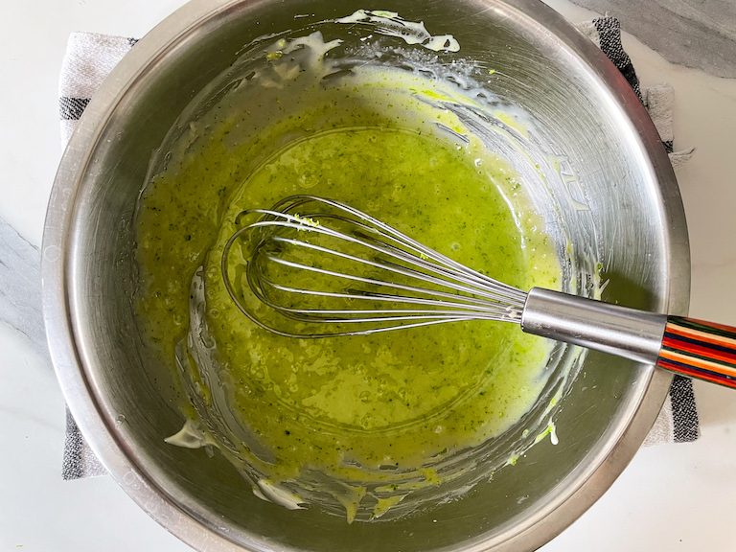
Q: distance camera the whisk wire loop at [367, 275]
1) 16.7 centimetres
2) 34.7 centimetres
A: 2
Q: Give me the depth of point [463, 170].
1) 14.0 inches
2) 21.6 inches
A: 1
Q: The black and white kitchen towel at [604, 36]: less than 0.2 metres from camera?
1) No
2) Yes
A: 1
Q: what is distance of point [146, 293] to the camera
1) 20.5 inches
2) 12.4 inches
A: 2
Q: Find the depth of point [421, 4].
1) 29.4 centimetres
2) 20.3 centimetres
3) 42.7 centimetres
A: 1
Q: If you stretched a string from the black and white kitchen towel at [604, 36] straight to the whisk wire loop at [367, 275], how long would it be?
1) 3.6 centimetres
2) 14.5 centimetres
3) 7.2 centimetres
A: 2
